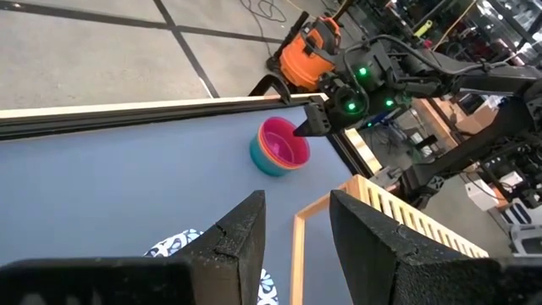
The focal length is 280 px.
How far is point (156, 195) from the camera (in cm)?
41.3
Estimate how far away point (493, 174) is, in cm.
202.1
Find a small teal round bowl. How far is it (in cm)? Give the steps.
Pixel: (264, 163)
Edges: (250, 142), (280, 176)
Span in the image = sqrt((280 - 250)**2 + (176 - 142)**2) = 45 px
Physical span ~ 9.4 cm
Depth = focal length * physical span / span in the image = 280 * 9.4 / 45 = 58.5 cm
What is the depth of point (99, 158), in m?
0.39
